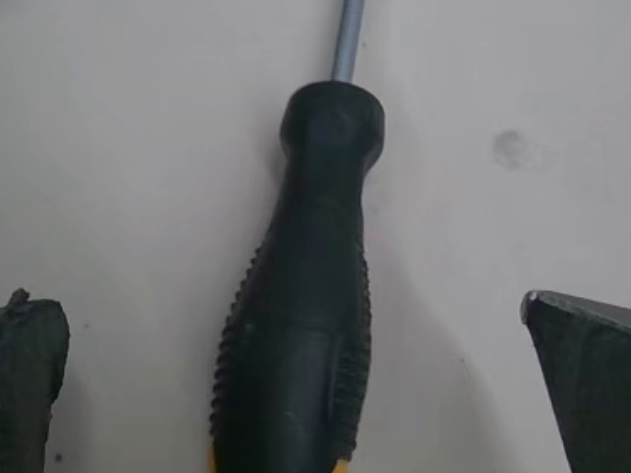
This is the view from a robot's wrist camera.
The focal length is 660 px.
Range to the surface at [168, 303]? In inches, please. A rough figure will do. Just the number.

5

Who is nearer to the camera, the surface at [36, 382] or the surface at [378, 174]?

surface at [36, 382]

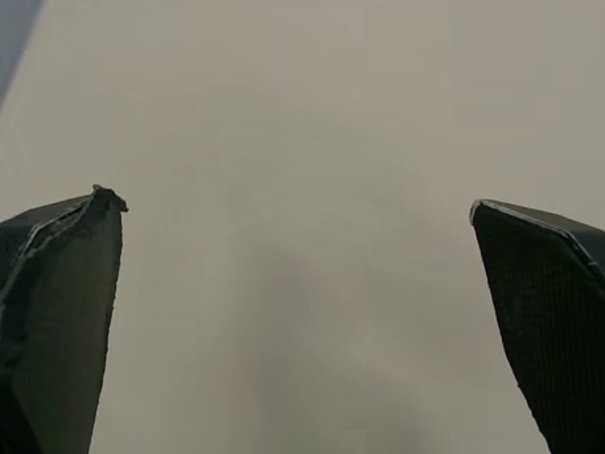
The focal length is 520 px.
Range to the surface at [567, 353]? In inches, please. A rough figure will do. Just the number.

3

